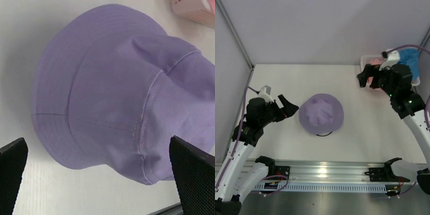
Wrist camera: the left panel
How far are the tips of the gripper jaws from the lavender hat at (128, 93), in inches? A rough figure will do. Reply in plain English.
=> The straight-line distance between the gripper tips and the lavender hat at (128, 93) is 3 in.
